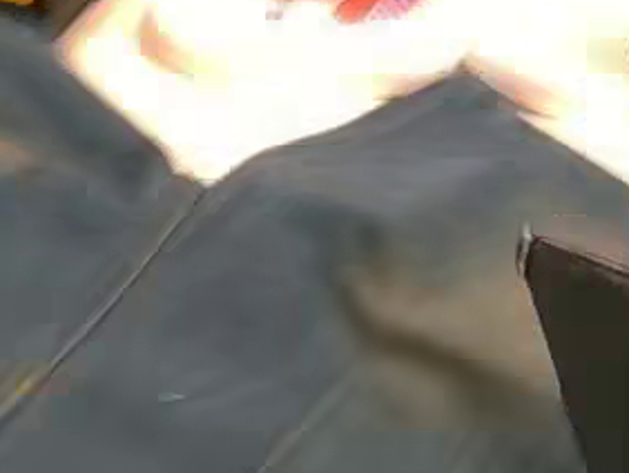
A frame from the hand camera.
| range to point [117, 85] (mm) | 488 |
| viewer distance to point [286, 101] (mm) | 493 |
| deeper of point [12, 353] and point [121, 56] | point [121, 56] |
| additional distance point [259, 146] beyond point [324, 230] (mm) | 59 |
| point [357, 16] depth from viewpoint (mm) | 510 |
